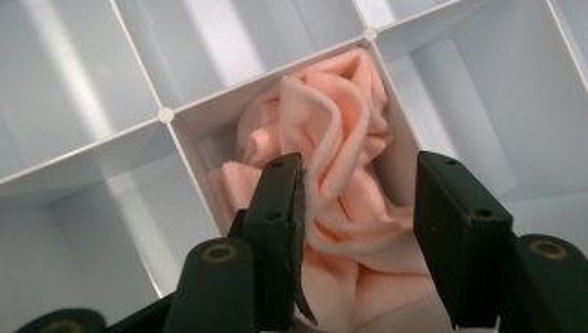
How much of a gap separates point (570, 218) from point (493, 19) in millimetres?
76

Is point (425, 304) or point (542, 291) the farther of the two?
point (425, 304)

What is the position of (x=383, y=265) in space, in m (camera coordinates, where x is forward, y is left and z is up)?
(0.109, -0.025, -0.027)

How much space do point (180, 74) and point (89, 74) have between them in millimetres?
33

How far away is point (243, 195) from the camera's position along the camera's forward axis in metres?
0.111

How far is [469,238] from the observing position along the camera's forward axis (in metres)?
0.063

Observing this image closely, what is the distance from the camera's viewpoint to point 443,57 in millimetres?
168

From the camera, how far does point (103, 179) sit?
14.8 cm

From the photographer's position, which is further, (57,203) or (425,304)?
(57,203)

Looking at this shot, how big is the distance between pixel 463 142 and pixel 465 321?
0.115m

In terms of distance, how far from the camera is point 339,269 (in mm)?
113

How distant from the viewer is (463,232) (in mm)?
63

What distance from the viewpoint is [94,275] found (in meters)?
0.150

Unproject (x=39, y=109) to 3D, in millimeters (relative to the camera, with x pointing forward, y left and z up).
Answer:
(151, 91, 21)

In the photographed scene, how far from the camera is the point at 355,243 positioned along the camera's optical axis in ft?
0.355

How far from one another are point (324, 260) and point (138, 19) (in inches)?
4.20

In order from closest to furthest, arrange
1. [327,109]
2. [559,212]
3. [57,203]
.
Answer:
1. [327,109]
2. [559,212]
3. [57,203]

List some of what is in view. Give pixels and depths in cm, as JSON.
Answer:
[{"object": "crumpled pink cloth", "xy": [344, 146], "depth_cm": 10.8}, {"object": "white divided tray", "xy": [52, 56], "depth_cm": 15.2}]
